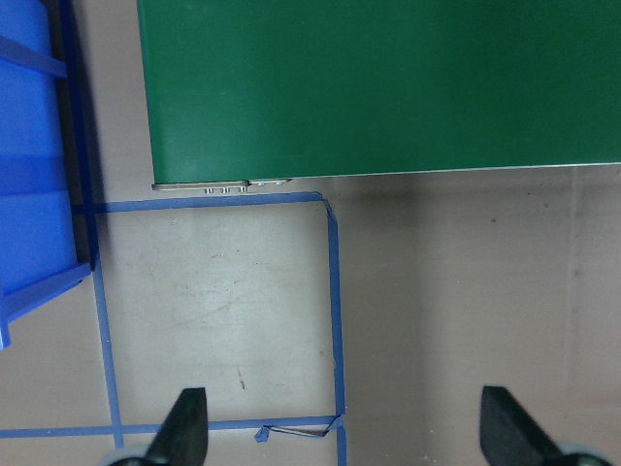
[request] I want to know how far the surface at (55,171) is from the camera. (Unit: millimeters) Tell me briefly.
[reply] Measured from the camera, the surface at (55,171) is 418 mm away.
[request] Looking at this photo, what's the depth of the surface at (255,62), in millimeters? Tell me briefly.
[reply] The distance between the lens and the surface at (255,62) is 358 mm.
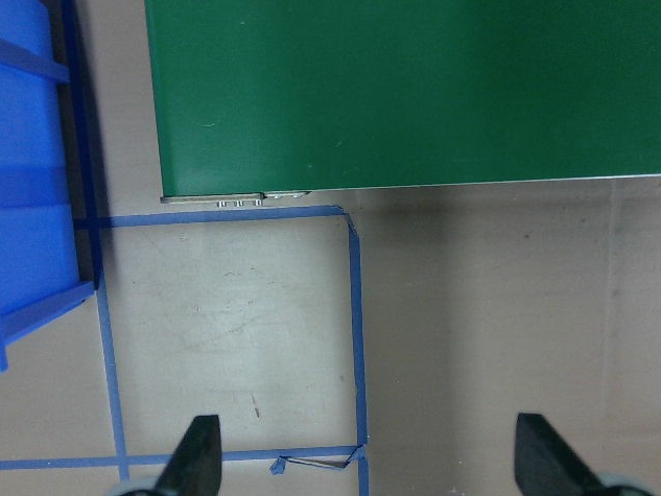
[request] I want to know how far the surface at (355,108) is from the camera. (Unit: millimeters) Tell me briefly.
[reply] Measured from the camera, the surface at (355,108) is 365 mm away.
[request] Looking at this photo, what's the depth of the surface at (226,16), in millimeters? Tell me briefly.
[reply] The distance between the lens and the surface at (226,16) is 356 mm.
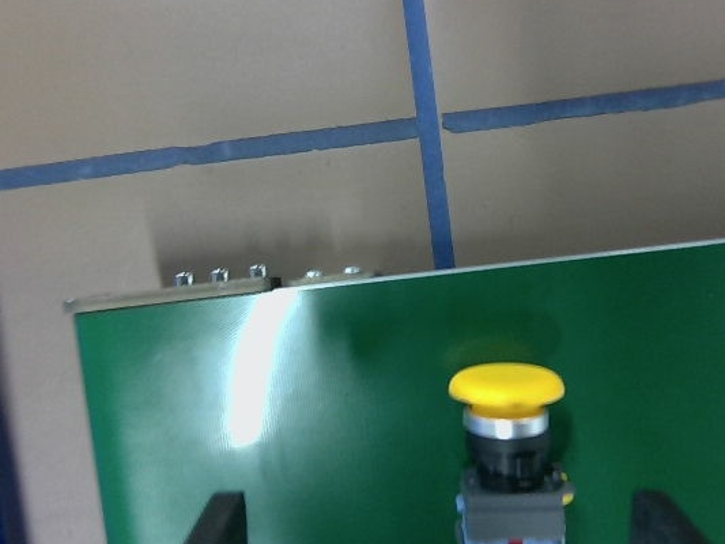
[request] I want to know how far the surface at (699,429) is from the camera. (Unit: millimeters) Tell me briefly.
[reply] Measured from the camera, the surface at (699,429) is 232 mm away.
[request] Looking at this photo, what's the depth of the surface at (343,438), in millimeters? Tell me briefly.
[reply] The distance between the lens and the surface at (343,438) is 241 mm.
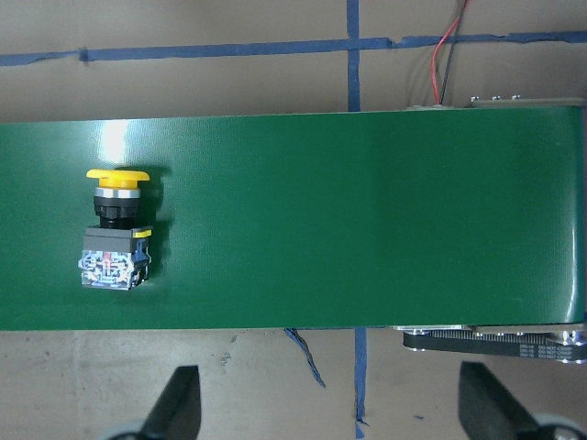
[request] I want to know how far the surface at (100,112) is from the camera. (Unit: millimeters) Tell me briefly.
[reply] Measured from the camera, the surface at (100,112) is 375 mm away.
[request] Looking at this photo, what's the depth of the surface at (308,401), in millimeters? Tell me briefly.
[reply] The distance between the lens and the surface at (308,401) is 374 mm.
